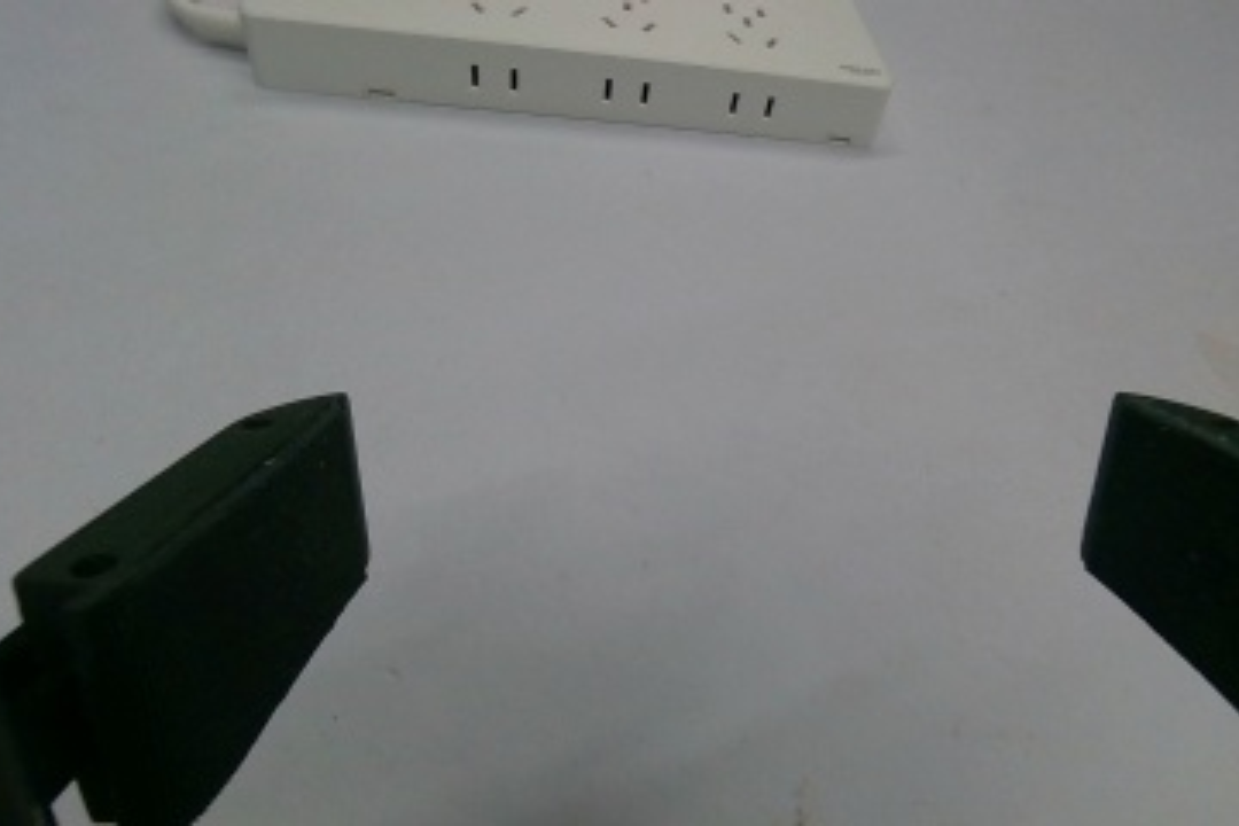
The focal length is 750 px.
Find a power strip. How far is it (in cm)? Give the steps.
Pixel: (579, 56)
Edges: (256, 73), (886, 73)
Size in the image = 886 - 256 = 630 px
Physical size ≈ 20.8 cm
Depth = focal length * physical size / size in the image = 750 * 20.8 / 630 = 24.8 cm
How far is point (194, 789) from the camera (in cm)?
6.3
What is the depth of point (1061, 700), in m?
0.152
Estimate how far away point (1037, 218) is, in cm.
25.7
